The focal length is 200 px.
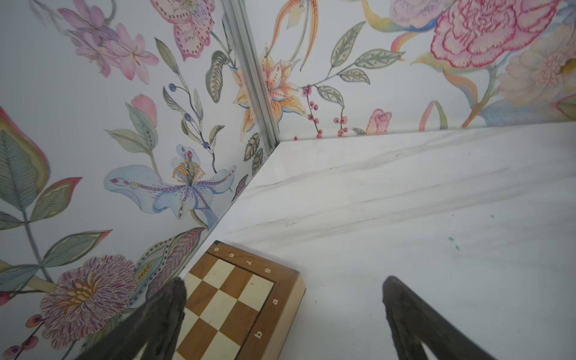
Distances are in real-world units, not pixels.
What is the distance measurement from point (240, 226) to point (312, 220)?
0.362ft

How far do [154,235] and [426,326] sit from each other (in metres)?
0.34

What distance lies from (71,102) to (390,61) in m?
0.50

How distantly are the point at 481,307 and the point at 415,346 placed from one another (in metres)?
0.14

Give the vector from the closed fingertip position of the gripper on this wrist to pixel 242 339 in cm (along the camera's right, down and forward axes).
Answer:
(-3.4, 7.1, 6.5)

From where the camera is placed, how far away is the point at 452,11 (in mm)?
335

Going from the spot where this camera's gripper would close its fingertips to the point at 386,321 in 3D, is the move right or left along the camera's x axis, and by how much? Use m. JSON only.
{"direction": "right", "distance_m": 0.085}

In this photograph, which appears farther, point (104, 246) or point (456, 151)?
point (456, 151)

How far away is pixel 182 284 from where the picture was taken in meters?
0.09

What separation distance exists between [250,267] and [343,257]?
0.336 ft

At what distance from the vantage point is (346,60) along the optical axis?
0.42m

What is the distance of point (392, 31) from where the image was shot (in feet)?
1.23

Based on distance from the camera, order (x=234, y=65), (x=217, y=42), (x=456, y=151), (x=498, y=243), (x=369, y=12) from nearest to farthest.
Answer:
(x=498, y=243) < (x=456, y=151) < (x=369, y=12) < (x=217, y=42) < (x=234, y=65)

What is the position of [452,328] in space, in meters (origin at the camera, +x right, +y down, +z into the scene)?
(0.054, 0.046, 0.065)

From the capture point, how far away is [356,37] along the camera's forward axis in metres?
0.40

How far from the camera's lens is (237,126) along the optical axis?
18.37 inches

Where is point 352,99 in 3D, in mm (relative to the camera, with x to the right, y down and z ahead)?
(151, -161, 458)

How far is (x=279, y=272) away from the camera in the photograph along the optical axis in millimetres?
197

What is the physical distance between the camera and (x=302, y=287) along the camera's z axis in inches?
7.77

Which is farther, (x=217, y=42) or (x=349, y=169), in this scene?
(x=217, y=42)

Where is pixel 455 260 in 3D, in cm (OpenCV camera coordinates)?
(16.3, 7.6, 19.3)

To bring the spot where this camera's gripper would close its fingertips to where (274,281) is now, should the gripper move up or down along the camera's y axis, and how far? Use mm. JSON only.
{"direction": "down", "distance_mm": 43}

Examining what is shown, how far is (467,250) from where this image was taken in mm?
197

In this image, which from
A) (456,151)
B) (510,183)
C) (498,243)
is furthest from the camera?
(456,151)

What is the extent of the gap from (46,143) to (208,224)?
0.24 m

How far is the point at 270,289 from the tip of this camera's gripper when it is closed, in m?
0.10

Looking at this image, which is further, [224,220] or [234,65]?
[234,65]
